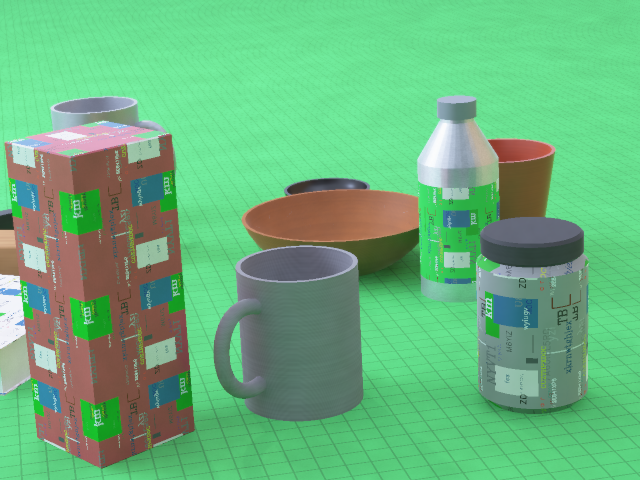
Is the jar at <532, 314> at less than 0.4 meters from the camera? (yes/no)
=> No.
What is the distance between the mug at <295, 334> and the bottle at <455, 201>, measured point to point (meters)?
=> 0.24 meters.
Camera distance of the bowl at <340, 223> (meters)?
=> 1.27 meters.
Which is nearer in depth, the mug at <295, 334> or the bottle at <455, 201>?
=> The mug.
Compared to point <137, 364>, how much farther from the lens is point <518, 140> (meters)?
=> 0.37 meters.
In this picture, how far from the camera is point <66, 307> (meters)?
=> 0.84 meters.
